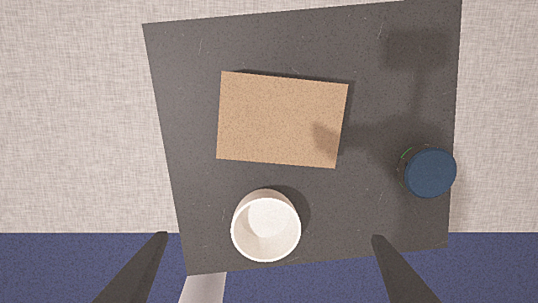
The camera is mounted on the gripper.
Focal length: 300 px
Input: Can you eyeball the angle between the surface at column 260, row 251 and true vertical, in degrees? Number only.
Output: 4
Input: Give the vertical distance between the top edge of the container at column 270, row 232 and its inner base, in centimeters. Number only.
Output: 6
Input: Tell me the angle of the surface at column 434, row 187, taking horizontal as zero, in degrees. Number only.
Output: 0
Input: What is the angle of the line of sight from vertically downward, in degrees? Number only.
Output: 14
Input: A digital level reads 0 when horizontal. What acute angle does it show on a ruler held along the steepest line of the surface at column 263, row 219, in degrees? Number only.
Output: 0
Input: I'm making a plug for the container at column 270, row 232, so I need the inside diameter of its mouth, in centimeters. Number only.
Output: 10
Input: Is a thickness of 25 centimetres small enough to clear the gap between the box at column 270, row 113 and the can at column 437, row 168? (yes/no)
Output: no
